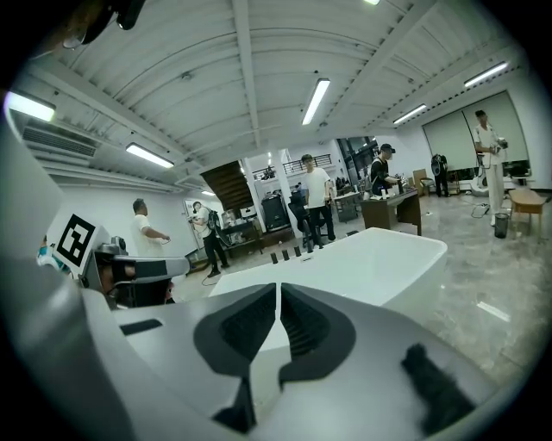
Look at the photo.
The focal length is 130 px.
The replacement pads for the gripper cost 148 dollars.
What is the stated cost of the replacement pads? 148 dollars
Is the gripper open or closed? Closed, or nearly so
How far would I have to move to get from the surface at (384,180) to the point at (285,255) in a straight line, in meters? 2.01 metres
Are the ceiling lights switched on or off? Switched on
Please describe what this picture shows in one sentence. A fisheye view from above a dark-padded gripper shows a white table with several small dark objects on it, in a bright room where several people are standing.
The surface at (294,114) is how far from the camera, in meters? 2.57 metres
